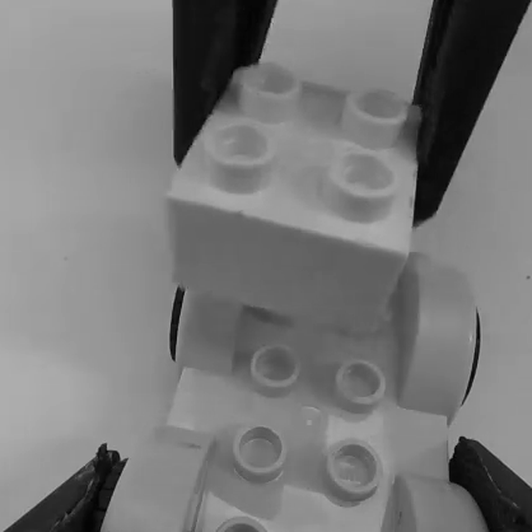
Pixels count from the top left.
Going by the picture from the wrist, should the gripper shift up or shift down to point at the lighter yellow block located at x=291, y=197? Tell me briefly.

Up, as the camera sees it.

